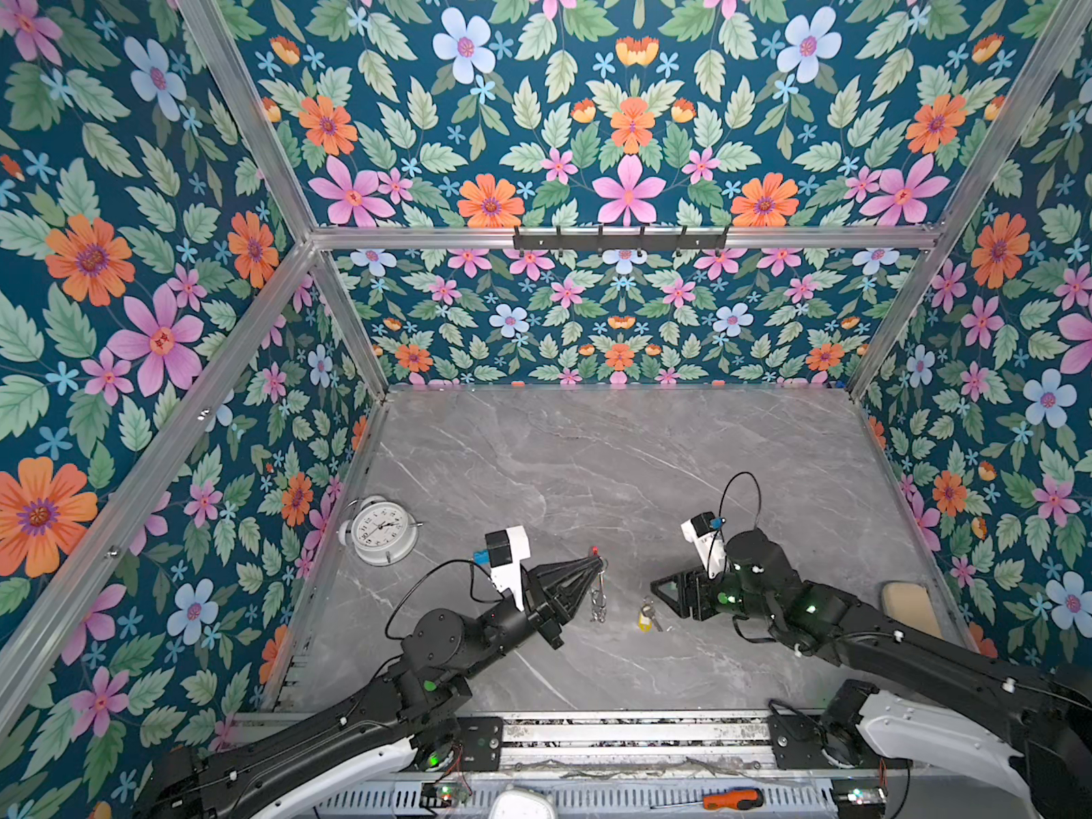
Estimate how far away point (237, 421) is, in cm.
79.9
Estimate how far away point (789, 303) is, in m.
1.095
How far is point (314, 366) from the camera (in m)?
1.017
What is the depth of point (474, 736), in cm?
75.9
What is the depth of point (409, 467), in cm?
108.5
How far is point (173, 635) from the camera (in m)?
0.678
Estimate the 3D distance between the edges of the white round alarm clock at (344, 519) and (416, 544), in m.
0.138
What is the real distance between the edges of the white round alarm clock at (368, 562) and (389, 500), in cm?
12.1
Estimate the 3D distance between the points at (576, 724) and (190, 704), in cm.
55.5
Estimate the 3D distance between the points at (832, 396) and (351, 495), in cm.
113.7
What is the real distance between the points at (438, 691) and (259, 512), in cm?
51.0
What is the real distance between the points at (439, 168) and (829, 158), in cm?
66.9
